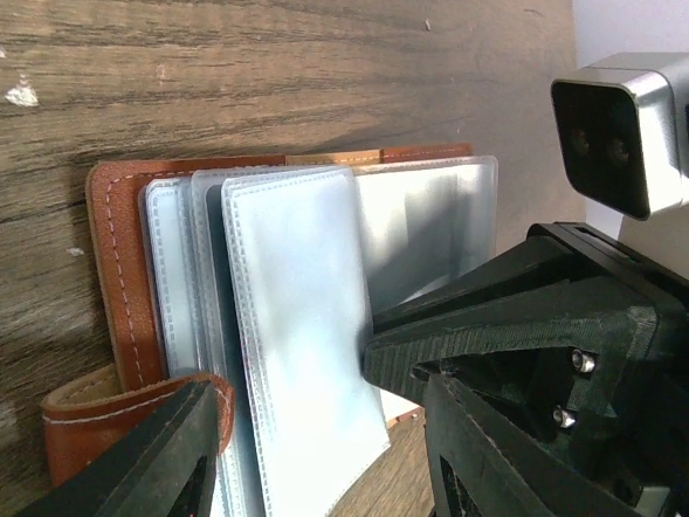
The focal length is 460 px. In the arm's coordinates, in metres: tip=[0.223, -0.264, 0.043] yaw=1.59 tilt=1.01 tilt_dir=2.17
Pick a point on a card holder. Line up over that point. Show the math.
Card holder: pixel (289, 223)
Spot straight below the gripper: (259, 392)
Offset right in the image ≈ 0.009 m
Offset up in the image ≈ 0.040 m
Image right, in the arm's axes = (cos(yaw), sin(yaw)) = (cos(1.59), sin(1.59)) = (-0.019, 1.000)
Image up, in the arm's axes = (-sin(yaw), cos(yaw)) = (-1.000, -0.019)
Move = offset right × image right + offset up × image up = 0.009 × (-0.019, 1.000) + 0.040 × (-1.000, -0.019) = (-0.040, 0.008) m
Target = tip + move = (0.223, -0.264) + (-0.040, 0.008) = (0.183, -0.256) m
Distance to move = √((-0.040)² + 0.008²) = 0.041 m
Lined up already (within 0.02 m)? 0.041 ≥ 0.02, so no
